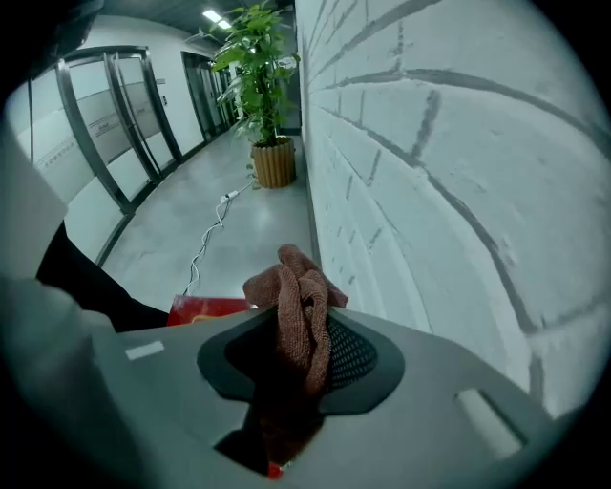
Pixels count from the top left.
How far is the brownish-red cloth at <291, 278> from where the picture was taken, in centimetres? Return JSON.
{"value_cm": 10.7}
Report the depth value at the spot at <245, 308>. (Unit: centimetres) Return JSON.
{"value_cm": 12.0}
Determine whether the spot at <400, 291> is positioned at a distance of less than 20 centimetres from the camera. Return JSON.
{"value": true}
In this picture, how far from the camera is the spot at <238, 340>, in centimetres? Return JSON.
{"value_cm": 6.3}
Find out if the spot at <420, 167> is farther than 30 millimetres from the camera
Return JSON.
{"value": true}
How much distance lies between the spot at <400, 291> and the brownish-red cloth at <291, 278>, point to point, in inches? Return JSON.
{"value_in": 3.7}
